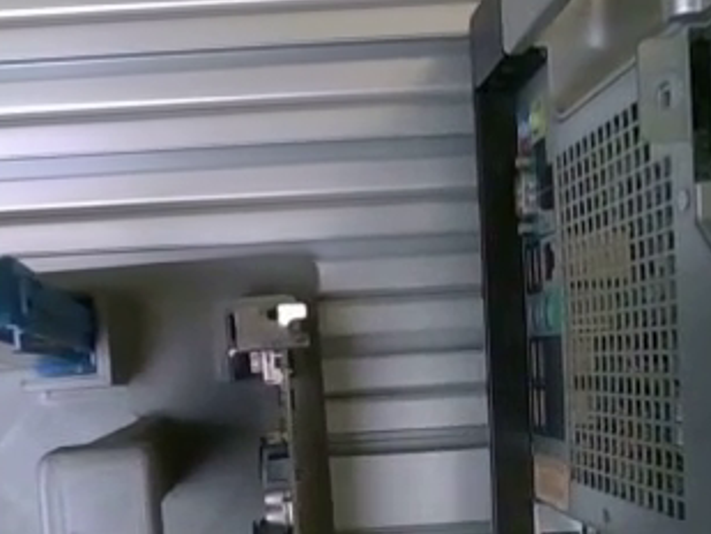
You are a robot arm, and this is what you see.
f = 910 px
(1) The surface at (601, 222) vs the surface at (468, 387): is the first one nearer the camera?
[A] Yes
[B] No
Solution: A
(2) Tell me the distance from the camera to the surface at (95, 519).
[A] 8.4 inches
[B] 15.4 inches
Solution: A
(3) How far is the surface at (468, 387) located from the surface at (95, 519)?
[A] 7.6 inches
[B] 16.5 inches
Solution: A
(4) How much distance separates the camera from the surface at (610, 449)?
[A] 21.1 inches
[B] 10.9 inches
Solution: B
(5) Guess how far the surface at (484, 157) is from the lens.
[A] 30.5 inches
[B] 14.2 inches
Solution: B
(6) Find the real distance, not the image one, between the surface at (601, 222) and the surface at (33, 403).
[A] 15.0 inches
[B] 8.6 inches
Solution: B
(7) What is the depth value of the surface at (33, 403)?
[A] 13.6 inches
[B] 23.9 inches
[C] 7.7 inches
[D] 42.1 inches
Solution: A
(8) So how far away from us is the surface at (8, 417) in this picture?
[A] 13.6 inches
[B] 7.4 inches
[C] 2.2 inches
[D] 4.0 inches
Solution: A
